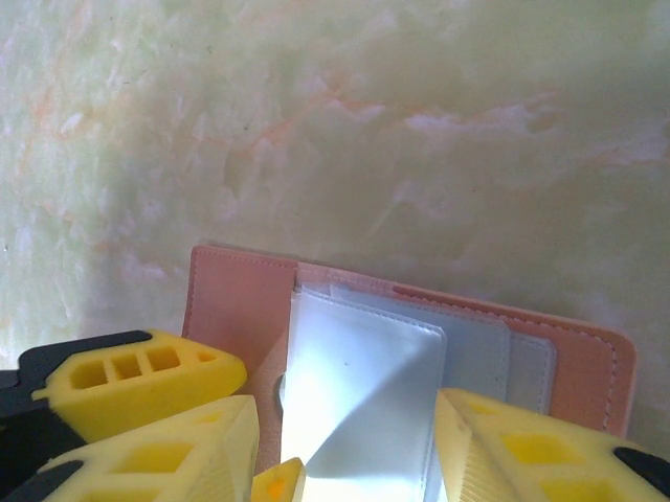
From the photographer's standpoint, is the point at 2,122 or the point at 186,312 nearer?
the point at 186,312

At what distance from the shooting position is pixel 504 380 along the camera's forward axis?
10.6cm

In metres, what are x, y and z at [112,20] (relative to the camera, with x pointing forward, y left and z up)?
(0.218, 0.122, 0.125)

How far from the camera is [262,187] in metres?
0.159

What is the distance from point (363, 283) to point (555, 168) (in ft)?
0.211

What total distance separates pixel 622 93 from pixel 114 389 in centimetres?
16.0

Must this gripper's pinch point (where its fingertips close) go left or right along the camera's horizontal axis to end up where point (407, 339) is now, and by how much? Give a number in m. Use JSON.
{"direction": "right", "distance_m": 0.018}

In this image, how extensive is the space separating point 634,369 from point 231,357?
126mm

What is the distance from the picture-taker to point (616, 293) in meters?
0.095

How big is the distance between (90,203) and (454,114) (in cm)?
21.9

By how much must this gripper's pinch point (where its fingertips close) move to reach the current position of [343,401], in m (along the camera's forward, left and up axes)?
(0.038, 0.000, -0.012)

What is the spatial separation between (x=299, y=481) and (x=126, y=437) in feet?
0.223

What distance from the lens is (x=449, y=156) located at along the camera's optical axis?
0.382ft

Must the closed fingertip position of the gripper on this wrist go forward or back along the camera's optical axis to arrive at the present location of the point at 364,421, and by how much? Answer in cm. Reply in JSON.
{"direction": "forward", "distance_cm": 3.3}

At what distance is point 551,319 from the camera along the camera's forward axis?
0.102m

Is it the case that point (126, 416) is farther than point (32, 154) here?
No

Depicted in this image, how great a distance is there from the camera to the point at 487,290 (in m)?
0.112

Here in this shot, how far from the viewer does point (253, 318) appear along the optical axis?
0.537ft

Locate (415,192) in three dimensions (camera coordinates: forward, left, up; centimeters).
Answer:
(12.3, -2.3, 1.8)

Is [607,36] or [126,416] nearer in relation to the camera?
[607,36]

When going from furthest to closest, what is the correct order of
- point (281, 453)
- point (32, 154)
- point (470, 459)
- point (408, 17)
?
point (32, 154), point (281, 453), point (408, 17), point (470, 459)

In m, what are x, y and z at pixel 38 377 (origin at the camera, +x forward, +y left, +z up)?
(0.121, 0.090, -0.038)

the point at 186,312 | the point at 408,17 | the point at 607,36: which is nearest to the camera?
the point at 607,36

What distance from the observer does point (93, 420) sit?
0.119 meters

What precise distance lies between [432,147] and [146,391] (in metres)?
0.119

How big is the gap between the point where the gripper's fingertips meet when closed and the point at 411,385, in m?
0.032

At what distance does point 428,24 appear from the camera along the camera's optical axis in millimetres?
118
